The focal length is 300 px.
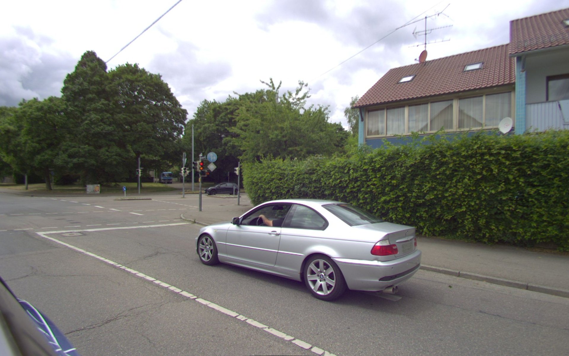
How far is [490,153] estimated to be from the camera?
289 inches

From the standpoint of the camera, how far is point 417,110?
49.9 ft

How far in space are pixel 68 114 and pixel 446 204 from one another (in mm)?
40943

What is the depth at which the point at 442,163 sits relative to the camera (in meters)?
8.16

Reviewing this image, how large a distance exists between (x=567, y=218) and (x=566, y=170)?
104cm

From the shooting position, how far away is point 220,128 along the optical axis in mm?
42297

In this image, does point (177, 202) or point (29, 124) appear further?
point (29, 124)

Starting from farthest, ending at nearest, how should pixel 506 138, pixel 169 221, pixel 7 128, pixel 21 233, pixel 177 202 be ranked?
pixel 7 128, pixel 177 202, pixel 169 221, pixel 21 233, pixel 506 138

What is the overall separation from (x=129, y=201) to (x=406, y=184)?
20157mm

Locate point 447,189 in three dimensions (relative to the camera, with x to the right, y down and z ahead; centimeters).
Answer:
(456, 32, 805)

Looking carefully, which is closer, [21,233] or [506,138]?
[506,138]

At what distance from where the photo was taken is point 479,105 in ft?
44.4

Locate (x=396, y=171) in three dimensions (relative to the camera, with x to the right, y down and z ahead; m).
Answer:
(3.57, -0.18, 9.08)

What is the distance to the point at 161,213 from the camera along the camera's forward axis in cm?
1527

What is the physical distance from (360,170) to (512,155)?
13.1 feet

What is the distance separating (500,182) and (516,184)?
310 mm

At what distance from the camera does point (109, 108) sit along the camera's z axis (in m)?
37.0

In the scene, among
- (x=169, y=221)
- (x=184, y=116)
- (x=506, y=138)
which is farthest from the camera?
(x=184, y=116)

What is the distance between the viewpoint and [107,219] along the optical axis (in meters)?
12.0

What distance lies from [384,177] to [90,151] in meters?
36.6

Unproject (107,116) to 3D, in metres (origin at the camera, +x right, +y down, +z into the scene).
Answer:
(-21.09, -7.16, 36.06)

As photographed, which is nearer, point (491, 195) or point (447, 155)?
point (491, 195)

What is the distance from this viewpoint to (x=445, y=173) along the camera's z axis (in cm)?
811
